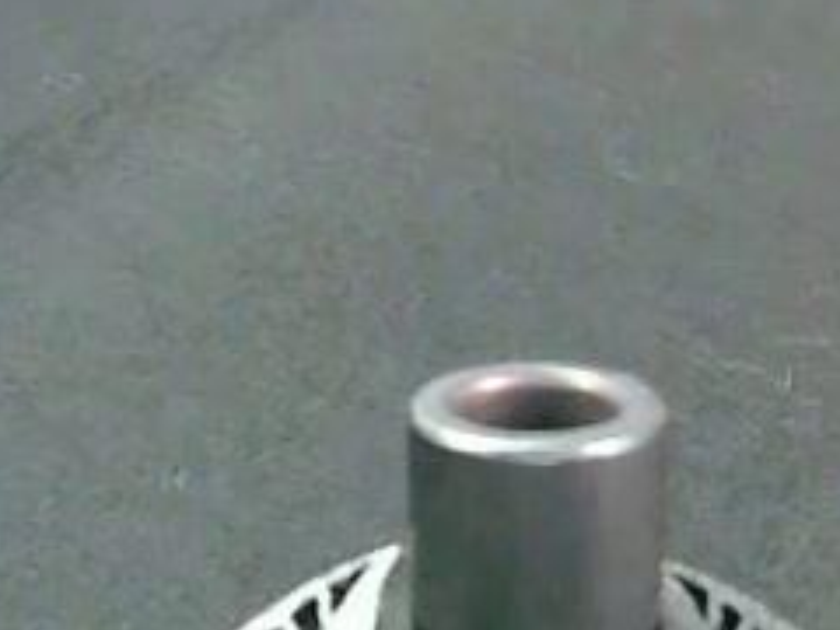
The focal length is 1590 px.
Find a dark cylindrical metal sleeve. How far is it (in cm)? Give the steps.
Pixel: (533, 456)
Opposite edges: (418, 626), (656, 626)
Apparent size = 656 - 418 = 238 px
Real size: about 1.8 cm
Distance = focal length * real size / apparent size = 1590 * 1.8 / 238 = 12.0 cm
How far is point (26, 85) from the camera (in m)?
0.380
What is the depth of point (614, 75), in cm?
42.7
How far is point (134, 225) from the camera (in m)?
0.352
